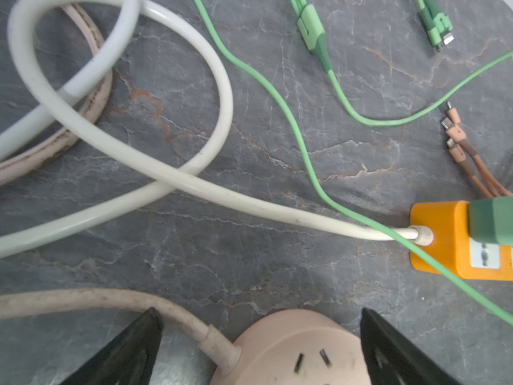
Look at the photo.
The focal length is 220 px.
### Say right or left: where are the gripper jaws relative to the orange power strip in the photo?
Left.

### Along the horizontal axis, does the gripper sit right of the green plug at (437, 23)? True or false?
False.

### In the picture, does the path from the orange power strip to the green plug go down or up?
Up.

